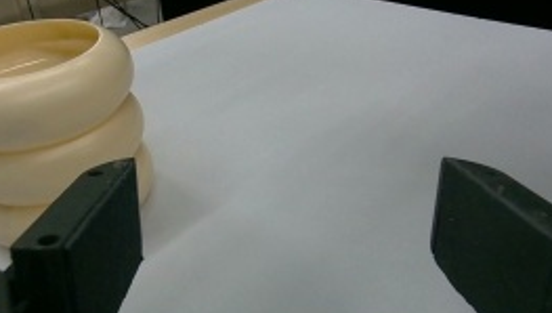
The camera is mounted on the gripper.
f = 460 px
Operator: Estimate depth: the cup near (x=32, y=114). (Unit: inches) Digits only.
Robot: 7.4
Operator: delta depth the point at (x=290, y=200) vs the point at (x=43, y=301) in inches? Digits only.
Robot: 8.2
Operator: what is distance between the cup near (x=32, y=114) and the point at (x=322, y=7)
(Unit: inches) Digits only.
Robot: 18.3
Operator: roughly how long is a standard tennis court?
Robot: about 24 meters
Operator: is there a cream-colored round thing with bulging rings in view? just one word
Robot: yes
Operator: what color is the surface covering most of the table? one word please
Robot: white
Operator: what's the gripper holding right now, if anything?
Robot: it isn't holding anything between its jaws.
